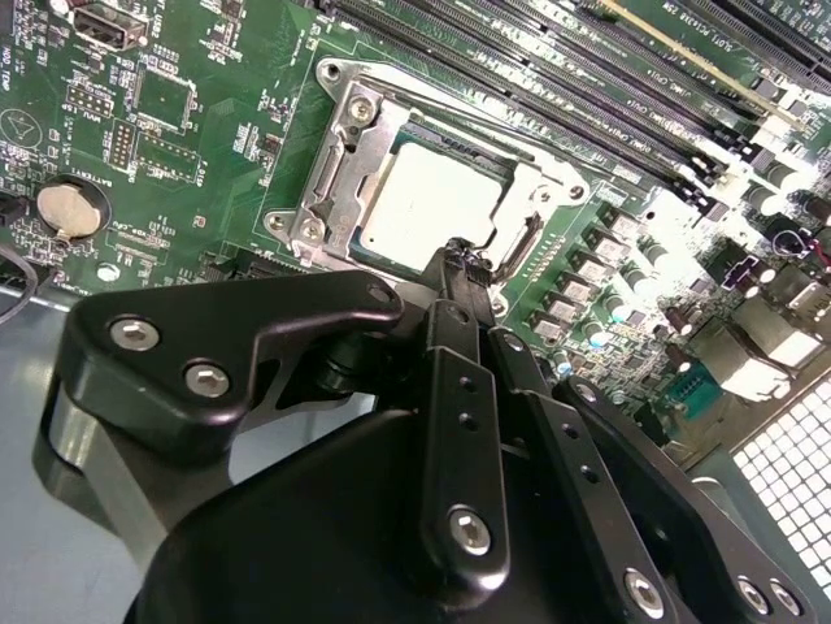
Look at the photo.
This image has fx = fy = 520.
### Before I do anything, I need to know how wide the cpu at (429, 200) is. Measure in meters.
0.043 meters

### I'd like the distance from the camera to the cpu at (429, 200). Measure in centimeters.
17.7 centimeters

